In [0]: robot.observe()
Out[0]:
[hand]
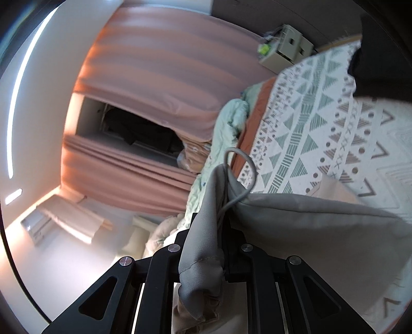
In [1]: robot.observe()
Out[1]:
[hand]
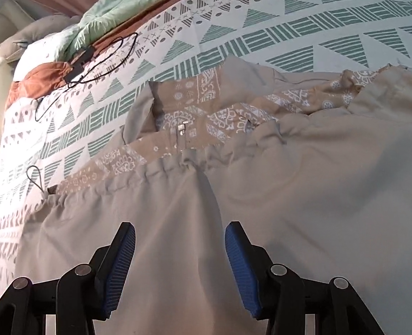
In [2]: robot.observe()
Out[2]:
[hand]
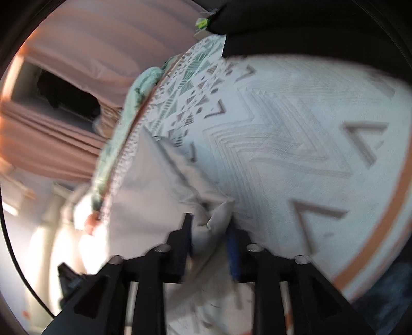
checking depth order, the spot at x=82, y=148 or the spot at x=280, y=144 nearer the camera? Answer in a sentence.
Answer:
The spot at x=280, y=144 is closer to the camera.
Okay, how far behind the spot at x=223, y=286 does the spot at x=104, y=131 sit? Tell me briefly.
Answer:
Around 120.8cm, I think.
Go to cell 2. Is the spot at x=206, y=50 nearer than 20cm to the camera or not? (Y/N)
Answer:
N
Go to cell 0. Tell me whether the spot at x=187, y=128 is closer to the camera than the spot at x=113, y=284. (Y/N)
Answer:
N
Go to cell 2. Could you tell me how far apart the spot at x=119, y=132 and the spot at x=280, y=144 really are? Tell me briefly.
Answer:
132.8cm or so.
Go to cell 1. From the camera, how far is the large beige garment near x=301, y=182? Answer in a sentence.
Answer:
That's 15.8cm.
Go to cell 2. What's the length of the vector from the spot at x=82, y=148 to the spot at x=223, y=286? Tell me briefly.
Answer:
Looks like 181.5cm.
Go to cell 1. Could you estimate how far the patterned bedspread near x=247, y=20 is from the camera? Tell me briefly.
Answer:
32.0cm or so.
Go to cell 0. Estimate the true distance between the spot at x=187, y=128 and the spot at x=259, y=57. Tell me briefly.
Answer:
105.8cm
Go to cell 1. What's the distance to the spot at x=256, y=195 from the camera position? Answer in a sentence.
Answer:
The spot at x=256, y=195 sits about 17.5cm away.
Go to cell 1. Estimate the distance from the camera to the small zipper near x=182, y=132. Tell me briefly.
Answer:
24.3cm, roughly.
